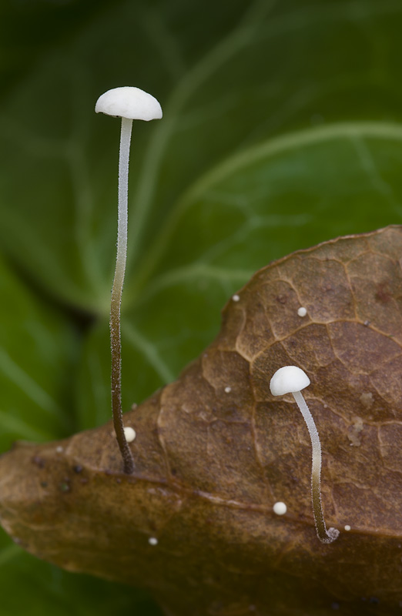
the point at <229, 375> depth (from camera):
8.4 centimeters
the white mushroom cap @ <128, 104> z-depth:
7.4 centimeters
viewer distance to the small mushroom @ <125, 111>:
7.4 centimeters
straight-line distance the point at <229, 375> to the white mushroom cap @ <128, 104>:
2.5 centimeters
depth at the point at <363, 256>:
8.2 centimeters
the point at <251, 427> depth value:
8.3 centimeters
